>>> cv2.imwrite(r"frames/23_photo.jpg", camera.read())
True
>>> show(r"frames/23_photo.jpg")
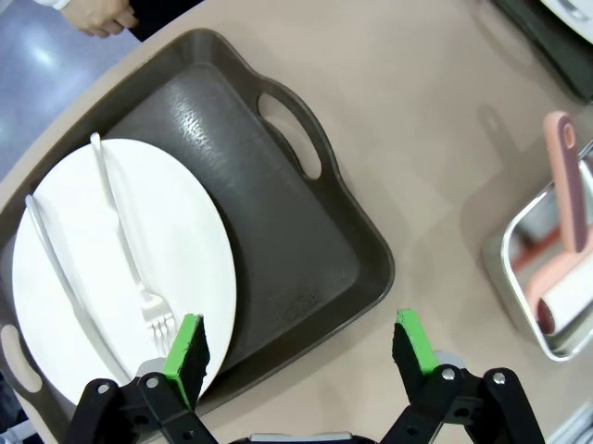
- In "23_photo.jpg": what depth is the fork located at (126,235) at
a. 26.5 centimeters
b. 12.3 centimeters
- a. 26.5 centimeters
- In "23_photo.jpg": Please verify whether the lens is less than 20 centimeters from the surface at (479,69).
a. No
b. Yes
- a. No
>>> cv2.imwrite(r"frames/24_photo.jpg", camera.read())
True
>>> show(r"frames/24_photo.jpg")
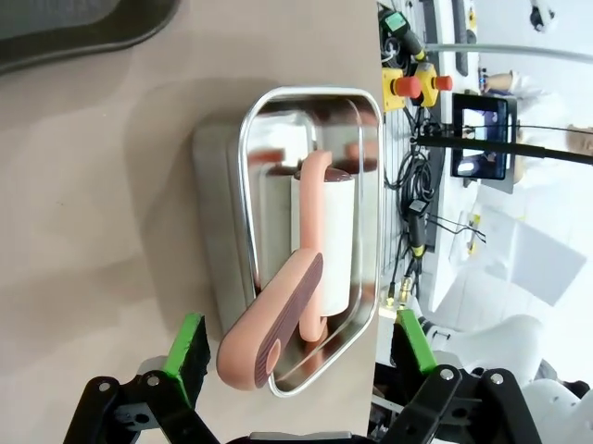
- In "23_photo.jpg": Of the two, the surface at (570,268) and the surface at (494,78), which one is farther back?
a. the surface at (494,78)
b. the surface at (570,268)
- a. the surface at (494,78)
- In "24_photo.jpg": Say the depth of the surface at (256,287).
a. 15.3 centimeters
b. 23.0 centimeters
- a. 15.3 centimeters
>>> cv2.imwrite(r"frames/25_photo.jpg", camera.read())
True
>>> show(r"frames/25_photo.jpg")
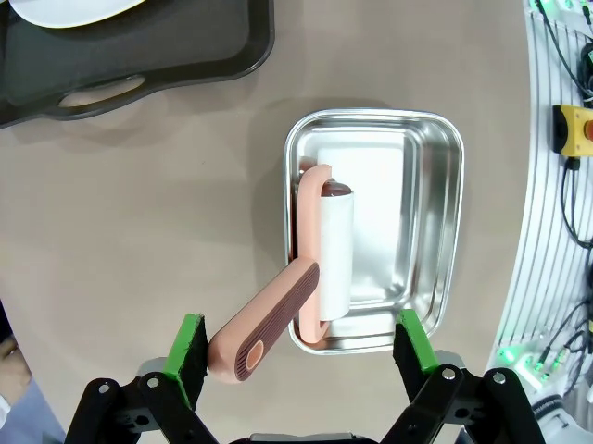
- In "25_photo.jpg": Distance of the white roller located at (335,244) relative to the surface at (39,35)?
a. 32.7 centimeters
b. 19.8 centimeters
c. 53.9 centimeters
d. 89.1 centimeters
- a. 32.7 centimeters
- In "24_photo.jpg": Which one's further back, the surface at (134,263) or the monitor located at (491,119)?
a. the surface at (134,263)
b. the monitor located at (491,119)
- b. the monitor located at (491,119)
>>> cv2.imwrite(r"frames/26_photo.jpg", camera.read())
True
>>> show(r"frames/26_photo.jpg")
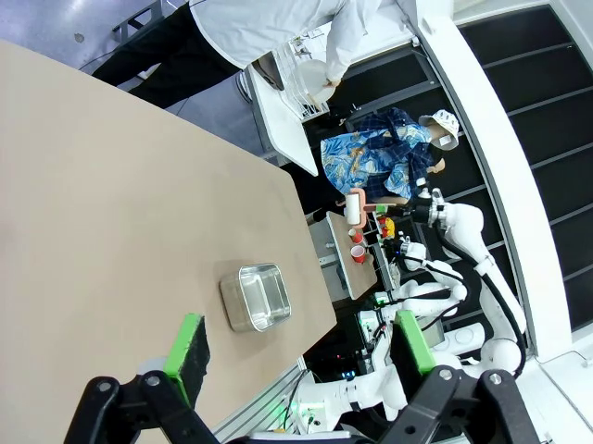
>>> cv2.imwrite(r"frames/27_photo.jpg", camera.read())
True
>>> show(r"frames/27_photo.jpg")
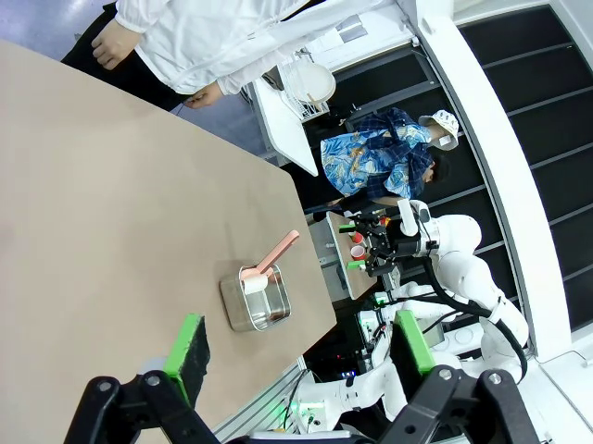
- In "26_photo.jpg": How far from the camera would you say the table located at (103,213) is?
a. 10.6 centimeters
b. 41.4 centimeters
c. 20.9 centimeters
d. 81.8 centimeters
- b. 41.4 centimeters
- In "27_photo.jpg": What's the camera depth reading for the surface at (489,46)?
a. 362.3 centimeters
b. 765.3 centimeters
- a. 362.3 centimeters
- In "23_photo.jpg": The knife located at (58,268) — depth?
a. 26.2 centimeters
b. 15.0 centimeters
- a. 26.2 centimeters
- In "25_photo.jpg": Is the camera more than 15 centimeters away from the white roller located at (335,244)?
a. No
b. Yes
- b. Yes
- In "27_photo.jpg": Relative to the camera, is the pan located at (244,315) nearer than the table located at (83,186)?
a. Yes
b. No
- b. No
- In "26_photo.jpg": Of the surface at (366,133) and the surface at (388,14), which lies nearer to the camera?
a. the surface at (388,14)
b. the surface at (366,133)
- b. the surface at (366,133)
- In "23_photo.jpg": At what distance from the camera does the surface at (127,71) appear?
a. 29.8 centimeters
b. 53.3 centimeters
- a. 29.8 centimeters
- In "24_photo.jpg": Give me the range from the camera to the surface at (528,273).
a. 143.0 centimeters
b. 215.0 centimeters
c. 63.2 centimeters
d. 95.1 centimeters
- d. 95.1 centimeters
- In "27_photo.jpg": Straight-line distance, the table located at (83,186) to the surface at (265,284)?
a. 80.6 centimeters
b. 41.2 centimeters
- b. 41.2 centimeters
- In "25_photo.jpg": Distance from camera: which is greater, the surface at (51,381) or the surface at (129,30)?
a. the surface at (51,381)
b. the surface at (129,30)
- a. the surface at (51,381)
